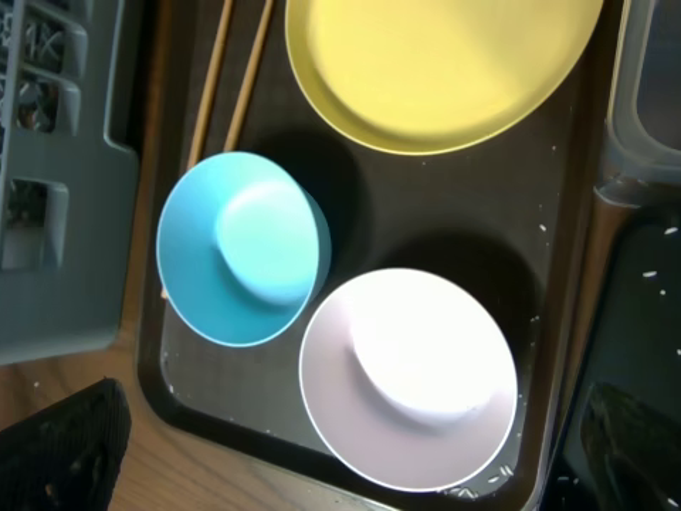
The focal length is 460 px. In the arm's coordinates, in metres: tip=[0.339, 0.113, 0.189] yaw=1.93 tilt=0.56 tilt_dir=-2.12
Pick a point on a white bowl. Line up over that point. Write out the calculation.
White bowl: pixel (407, 375)
Where the gripper would land: (465, 318)
Offset right in the picture ≈ -0.036 m
Offset up in the picture ≈ -0.040 m
Picture right, in the arm's axes = (cos(yaw), sin(yaw)) = (cos(1.93), sin(1.93)) = (-0.352, 0.936)
Picture up, in the arm's axes = (-sin(yaw), cos(yaw)) = (-0.936, -0.352)
Move = offset right * picture right + offset up * picture up = -0.036 * (-0.352, 0.936) + (-0.040) * (-0.936, -0.352) = (0.050, -0.020) m
New position = tip + move = (0.339, 0.113) + (0.050, -0.020) = (0.389, 0.093) m
Distance to move = sqrt(0.050^2 + (-0.020)^2) = 0.054 m
Lined up before the move (within 0.02 m)? 0.054 >= 0.02, so no
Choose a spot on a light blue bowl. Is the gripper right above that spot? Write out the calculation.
Light blue bowl: pixel (244, 240)
Where the gripper would land: (465, 318)
Offset right in the picture ≈ -0.158 m
Offset up in the picture ≈ 0.044 m
Picture right, in the arm's axes = (cos(yaw), sin(yaw)) = (cos(1.93), sin(1.93)) = (-0.352, 0.936)
Picture up, in the arm's axes = (-sin(yaw), cos(yaw)) = (-0.936, -0.352)
Move = offset right * picture right + offset up * picture up = -0.158 * (-0.352, 0.936) + 0.044 * (-0.936, -0.352) = (0.014, -0.163) m
New position = tip + move = (0.339, 0.113) + (0.014, -0.163) = (0.353, -0.050) m
Distance to move = sqrt(0.014^2 + (-0.163)^2) = 0.164 m
Lined up (within 0.02 m)? 0.164 >= 0.02, so no
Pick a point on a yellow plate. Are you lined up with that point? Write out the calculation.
Yellow plate: pixel (424, 73)
Where the gripper would land: (465, 318)
Offset right in the picture ≈ -0.026 m
Offset up in the picture ≈ 0.147 m
Picture right, in the arm's axes = (cos(yaw), sin(yaw)) = (cos(1.93), sin(1.93)) = (-0.352, 0.936)
Picture up, in the arm's axes = (-sin(yaw), cos(yaw)) = (-0.936, -0.352)
Move = offset right * picture right + offset up * picture up = -0.026 * (-0.352, 0.936) + 0.147 * (-0.936, -0.352) = (-0.128, -0.076) m
New position = tip + move = (0.339, 0.113) + (-0.128, -0.076) = (0.211, 0.037) m
Distance to move = sqrt((-0.128)^2 + (-0.076)^2) = 0.149 m
Lined up (within 0.02 m)? 0.149 >= 0.02, so no
